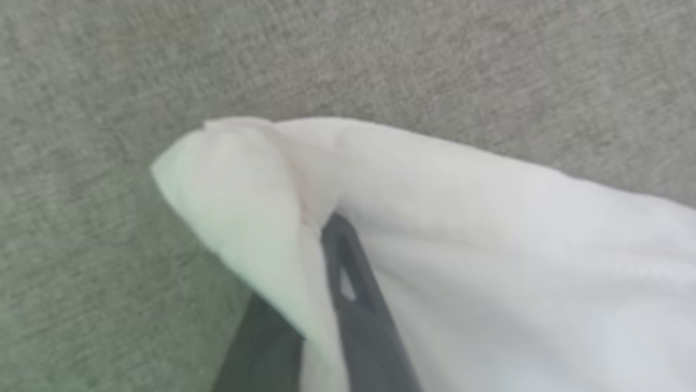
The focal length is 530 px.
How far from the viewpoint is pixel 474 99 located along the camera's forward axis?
0.094 m

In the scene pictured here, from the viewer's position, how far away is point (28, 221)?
3.19 inches

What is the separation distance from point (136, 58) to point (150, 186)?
0.020 metres

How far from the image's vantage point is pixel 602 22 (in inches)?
3.85

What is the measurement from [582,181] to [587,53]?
0.078 ft

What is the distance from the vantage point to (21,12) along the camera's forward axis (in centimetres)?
7.8

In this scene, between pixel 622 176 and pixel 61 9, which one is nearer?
pixel 61 9

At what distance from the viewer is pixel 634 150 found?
0.102 meters

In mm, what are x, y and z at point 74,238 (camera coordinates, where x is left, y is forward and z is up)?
(43, 83, -7)

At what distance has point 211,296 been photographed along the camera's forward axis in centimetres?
8.8

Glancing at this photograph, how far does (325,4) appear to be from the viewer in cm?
8.7

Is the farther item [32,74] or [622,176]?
[622,176]

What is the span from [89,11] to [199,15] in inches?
0.65

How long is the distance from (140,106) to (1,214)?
2.7 centimetres

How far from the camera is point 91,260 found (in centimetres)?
8.3

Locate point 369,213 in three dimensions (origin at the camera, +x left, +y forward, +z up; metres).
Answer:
(-0.004, 0.092, -0.003)
